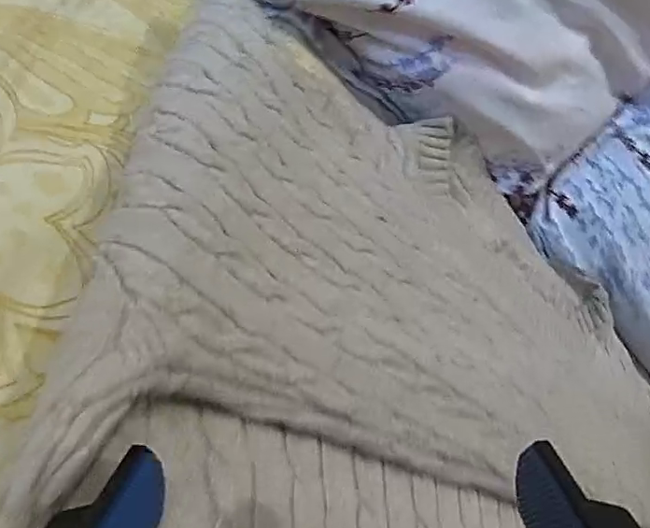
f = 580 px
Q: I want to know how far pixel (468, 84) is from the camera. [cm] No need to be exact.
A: 29 cm
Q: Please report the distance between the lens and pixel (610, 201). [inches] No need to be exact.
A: 14 in
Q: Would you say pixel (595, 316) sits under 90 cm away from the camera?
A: yep
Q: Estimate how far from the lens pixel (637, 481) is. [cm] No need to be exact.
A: 34 cm
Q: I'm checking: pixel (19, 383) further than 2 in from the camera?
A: yep
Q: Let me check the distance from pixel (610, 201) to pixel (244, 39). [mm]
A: 266 mm
